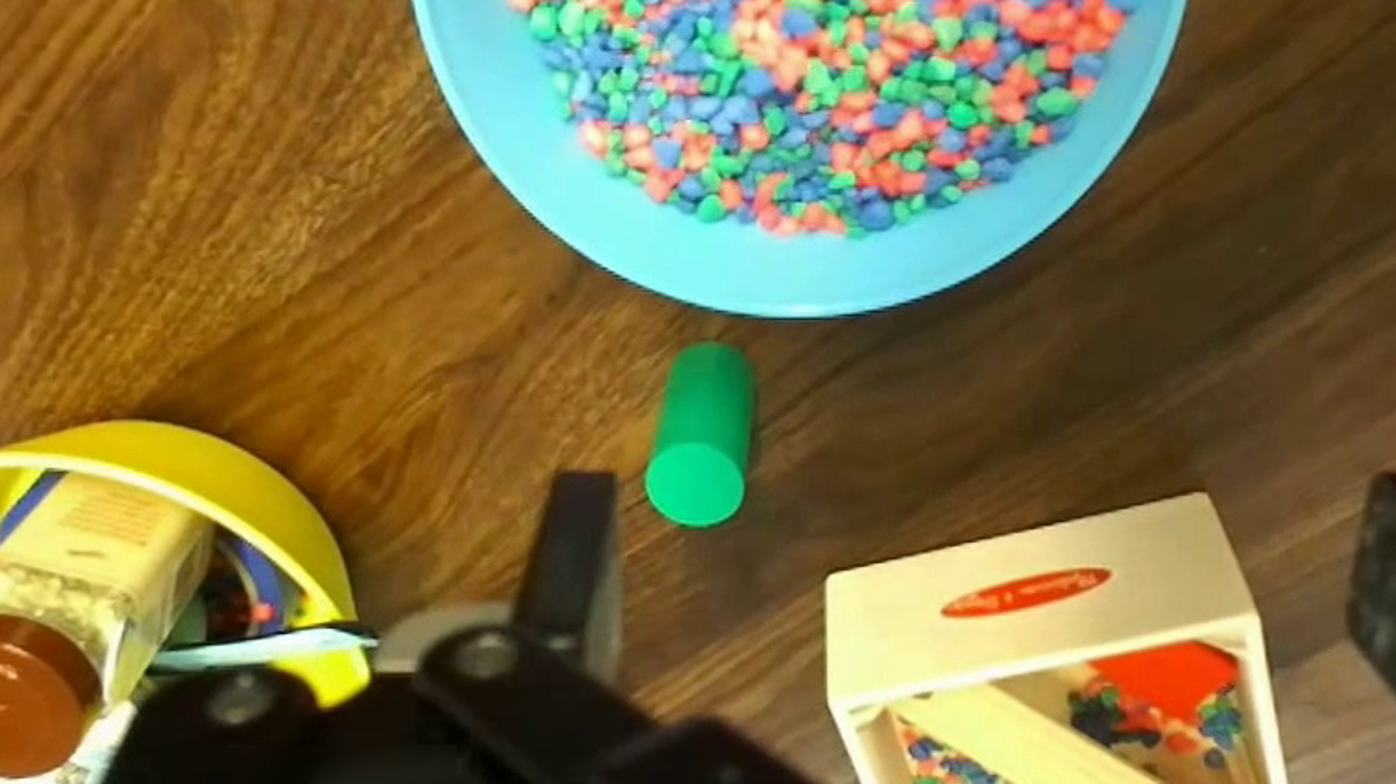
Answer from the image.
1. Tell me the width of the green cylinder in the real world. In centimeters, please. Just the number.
2.6
